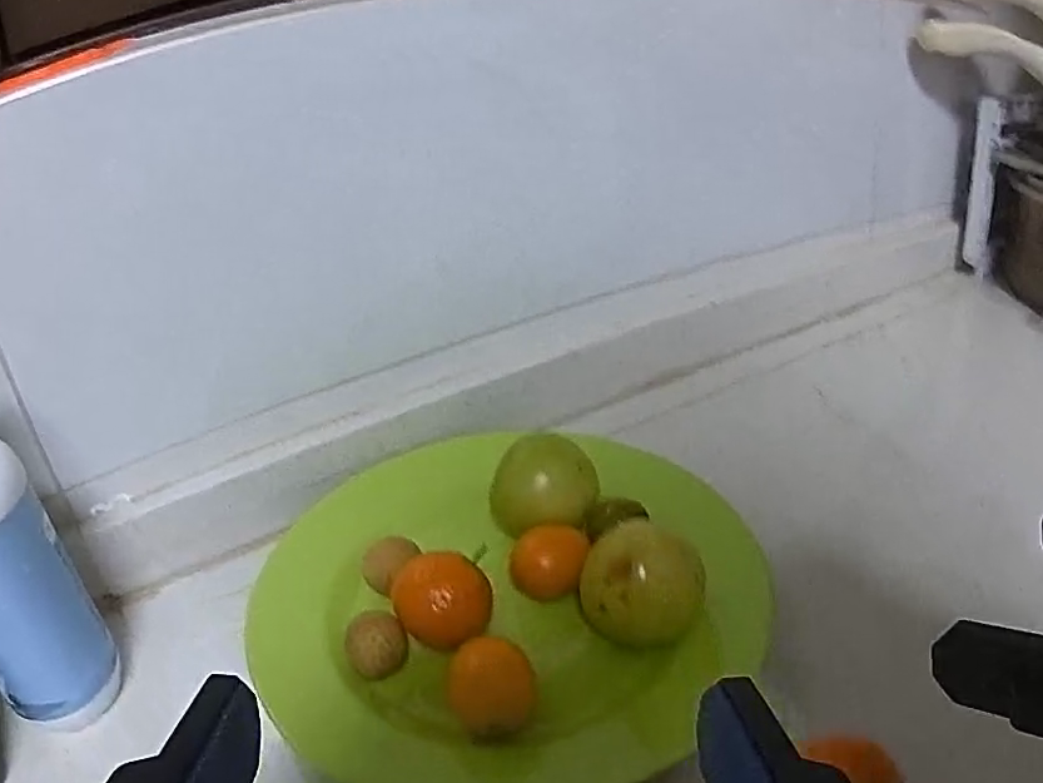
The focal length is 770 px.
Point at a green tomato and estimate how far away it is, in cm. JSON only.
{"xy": [546, 482], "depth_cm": 33.2}
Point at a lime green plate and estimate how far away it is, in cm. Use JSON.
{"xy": [615, 714], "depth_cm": 27.2}
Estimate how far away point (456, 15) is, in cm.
31.2
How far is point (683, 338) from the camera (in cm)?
46.5
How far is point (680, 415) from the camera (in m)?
0.443
